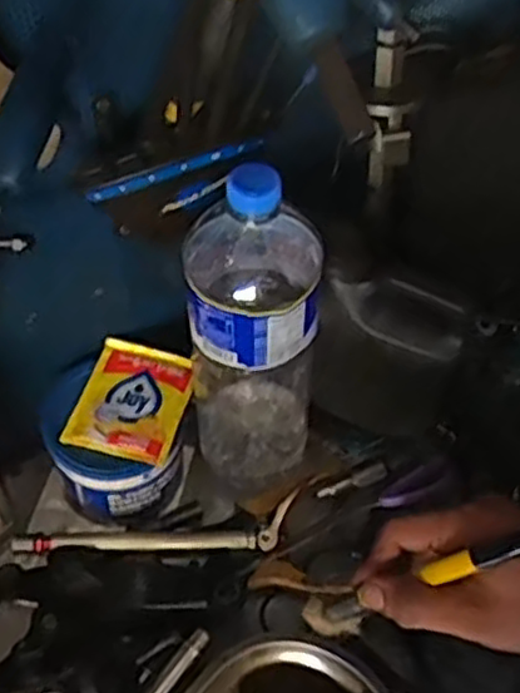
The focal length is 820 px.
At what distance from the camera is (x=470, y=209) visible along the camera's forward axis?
27.05 inches

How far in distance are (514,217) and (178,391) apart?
0.323 meters

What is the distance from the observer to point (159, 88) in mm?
449

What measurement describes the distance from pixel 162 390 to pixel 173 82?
0.847 feet

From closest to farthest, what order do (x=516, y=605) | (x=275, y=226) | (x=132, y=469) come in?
(x=516, y=605)
(x=275, y=226)
(x=132, y=469)

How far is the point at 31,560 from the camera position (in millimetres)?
629

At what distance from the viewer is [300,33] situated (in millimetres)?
265

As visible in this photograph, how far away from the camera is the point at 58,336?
62.4 cm

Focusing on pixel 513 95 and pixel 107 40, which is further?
pixel 513 95

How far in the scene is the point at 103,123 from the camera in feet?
1.641

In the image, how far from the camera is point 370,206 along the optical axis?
605mm

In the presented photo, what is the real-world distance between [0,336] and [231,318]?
7.72 inches

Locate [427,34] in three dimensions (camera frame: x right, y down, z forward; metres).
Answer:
(0.122, -0.228, 0.589)

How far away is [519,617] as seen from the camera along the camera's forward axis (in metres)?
0.437

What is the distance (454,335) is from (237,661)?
274 millimetres

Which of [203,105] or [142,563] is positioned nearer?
[203,105]

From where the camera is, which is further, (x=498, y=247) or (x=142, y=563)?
(x=498, y=247)

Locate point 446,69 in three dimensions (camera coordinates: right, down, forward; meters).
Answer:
(0.135, -0.200, 0.584)

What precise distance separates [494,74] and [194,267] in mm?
264

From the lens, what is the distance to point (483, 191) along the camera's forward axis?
2.232 ft

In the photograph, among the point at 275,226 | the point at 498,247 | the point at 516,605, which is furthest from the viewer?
the point at 498,247

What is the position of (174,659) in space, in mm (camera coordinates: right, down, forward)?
(-59, 219, 579)

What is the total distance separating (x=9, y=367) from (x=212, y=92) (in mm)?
278
